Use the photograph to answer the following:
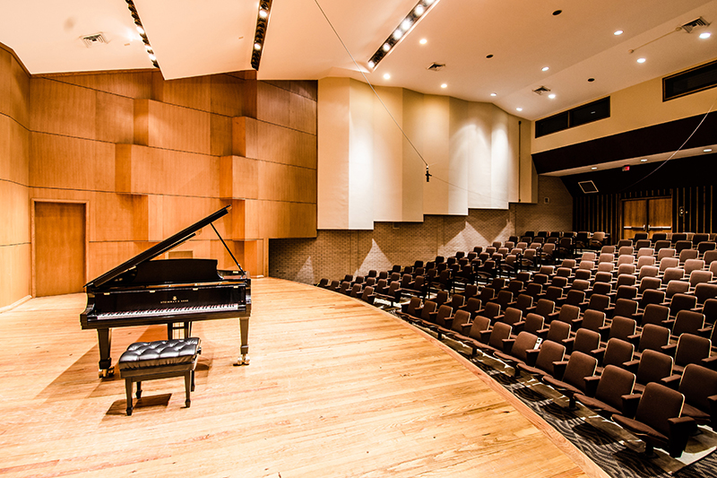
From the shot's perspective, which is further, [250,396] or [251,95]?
[251,95]

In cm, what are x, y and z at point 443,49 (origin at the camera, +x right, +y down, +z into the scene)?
(166, -371, 677)

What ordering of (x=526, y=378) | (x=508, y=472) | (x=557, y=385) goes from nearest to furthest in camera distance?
(x=508, y=472) < (x=557, y=385) < (x=526, y=378)

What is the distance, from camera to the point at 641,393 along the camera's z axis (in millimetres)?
2686

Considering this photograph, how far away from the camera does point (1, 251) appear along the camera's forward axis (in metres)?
4.12

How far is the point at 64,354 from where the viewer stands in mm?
3000

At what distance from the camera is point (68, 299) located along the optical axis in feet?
16.4

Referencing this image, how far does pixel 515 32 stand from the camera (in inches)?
244

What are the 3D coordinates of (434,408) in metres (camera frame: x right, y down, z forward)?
(0.49, 1.09, 2.22)

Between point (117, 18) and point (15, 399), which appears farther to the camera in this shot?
point (117, 18)

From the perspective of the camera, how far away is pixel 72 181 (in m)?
5.21

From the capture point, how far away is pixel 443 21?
5809mm

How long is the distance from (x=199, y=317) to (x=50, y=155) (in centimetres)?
446

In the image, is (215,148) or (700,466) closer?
(700,466)

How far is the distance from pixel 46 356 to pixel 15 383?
1.67 ft

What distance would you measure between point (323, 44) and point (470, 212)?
646cm

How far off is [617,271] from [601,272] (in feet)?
3.59

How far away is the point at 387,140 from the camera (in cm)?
866

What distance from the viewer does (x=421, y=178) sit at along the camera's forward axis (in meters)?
9.18

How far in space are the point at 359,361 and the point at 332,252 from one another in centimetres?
552

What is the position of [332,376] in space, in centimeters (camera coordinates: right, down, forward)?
(-20, 106, 266)

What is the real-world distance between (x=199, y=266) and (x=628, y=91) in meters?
10.1

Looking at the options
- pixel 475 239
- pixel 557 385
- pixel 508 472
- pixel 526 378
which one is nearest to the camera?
pixel 508 472
